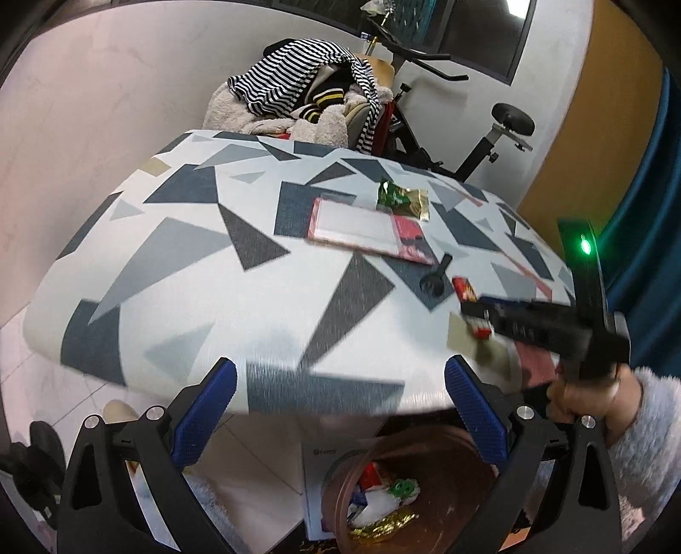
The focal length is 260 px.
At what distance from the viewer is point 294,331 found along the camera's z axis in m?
0.202

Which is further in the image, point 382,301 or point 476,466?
point 476,466

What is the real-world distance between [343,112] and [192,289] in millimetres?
697

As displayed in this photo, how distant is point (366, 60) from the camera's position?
2.371 feet

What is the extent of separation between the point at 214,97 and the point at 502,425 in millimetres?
1117

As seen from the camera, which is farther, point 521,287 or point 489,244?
point 489,244

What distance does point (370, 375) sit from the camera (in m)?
0.190

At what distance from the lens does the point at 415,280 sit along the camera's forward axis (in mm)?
282

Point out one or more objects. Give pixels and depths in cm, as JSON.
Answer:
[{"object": "worktop", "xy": [204, 273], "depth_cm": 21.8}, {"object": "bin", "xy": [425, 494], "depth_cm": 38.4}]

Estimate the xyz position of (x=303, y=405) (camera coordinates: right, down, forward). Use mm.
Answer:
(-24, 84, 167)

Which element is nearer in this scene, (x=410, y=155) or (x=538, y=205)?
(x=538, y=205)

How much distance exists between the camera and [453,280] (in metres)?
0.296

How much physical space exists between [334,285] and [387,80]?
103.5 cm

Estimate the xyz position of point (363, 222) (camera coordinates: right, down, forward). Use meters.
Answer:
(0.032, -0.078, 0.331)

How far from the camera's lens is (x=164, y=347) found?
16.1 cm

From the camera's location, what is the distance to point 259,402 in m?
0.161

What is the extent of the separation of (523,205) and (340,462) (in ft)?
2.963

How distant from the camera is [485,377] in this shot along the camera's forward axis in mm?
210
